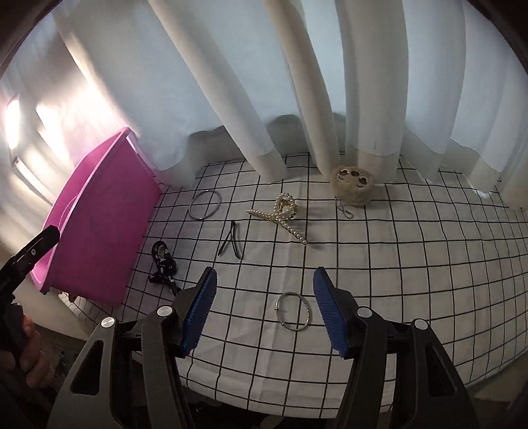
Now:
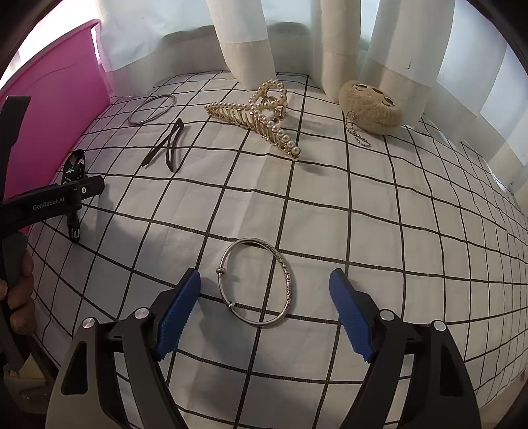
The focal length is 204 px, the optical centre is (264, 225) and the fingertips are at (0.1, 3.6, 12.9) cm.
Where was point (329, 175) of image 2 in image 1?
[326, 249]
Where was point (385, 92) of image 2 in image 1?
[362, 169]
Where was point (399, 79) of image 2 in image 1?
[370, 156]
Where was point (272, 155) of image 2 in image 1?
[293, 242]
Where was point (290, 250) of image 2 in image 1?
[307, 294]
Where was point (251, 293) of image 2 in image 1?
[291, 317]
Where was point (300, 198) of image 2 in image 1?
[311, 266]
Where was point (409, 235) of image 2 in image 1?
[375, 275]
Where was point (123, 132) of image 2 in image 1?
[189, 225]
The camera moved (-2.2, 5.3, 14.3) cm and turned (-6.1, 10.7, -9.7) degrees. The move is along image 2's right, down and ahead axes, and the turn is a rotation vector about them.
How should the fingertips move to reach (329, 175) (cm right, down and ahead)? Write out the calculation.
Match in image 1: (326, 249)
Lens distortion: too large to triangulate
Depth by eye ≈ 15.6 cm
Right of the camera ≈ 5.2 cm
Down from the camera ≈ -4.1 cm
From the fingertips = (right, down, depth) - fingertips = (5.2, -4.1, 15.6) - (0.1, 3.6, 12.9) = (5.1, -7.7, 2.7) cm
Is that point where the fingertips would close? no
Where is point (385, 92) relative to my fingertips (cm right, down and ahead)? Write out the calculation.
Match in image 1: (362, 169)
Lens distortion: too large to triangulate
Depth by eye ≈ 17.0 cm
Right of the camera ≈ 14.3 cm
Down from the camera ≈ -15.7 cm
From the fingertips = (right, down, depth) - fingertips = (14.3, -15.7, 17.0) - (0.1, 3.6, 12.9) = (14.2, -19.3, 4.1) cm
Is that point where the fingertips would close? no
